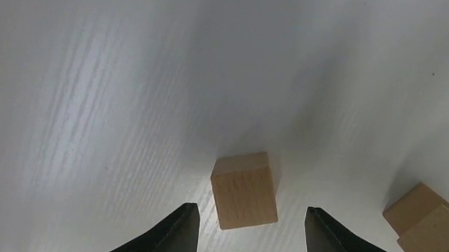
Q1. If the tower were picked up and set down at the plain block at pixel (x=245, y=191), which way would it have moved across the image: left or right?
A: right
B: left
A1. B

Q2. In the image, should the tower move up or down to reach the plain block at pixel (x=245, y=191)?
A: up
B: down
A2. A

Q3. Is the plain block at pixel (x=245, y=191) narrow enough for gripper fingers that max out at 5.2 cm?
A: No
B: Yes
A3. B

